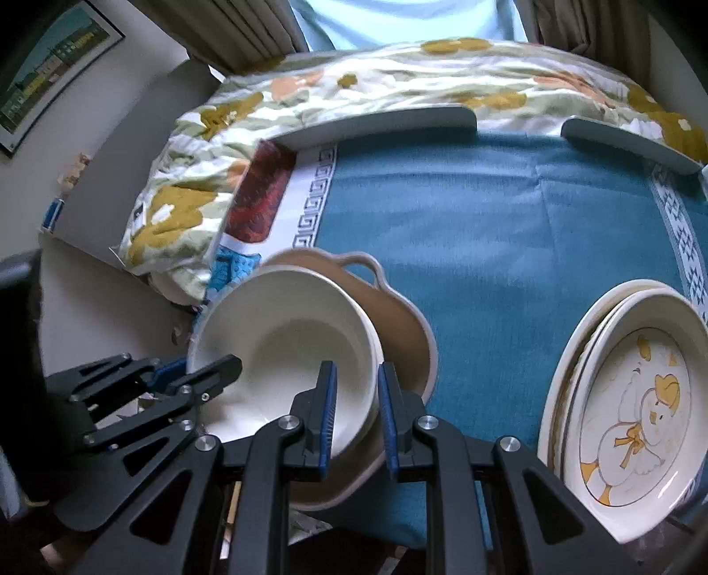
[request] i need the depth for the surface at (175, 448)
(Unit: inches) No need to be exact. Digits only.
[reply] 3
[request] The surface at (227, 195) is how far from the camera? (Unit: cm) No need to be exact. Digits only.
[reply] 64
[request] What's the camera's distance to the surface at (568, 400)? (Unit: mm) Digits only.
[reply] 110
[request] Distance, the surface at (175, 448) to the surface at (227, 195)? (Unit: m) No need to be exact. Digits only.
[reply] 0.73
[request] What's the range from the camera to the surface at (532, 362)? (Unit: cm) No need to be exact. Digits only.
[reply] 16
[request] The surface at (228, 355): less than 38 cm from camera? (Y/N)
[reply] Y
